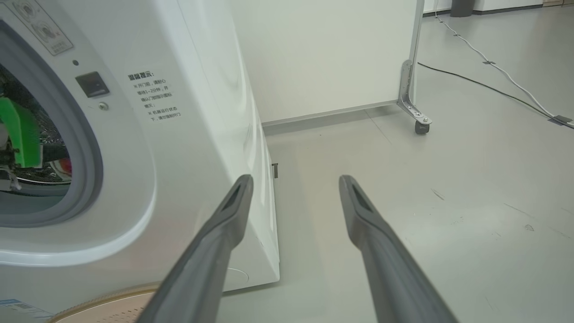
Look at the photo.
1. Give a pixel on the washing machine, and its distance along the optical axis in inches. (Use absent if it's out of view.)
(188, 148), 9 inches
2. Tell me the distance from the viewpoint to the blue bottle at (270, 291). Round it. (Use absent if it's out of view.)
absent
3. Does this frame include the wheeled white panel?
yes
4. By what amount is pixel (473, 41) deeper than pixel (364, 85)? Round it.
25 inches
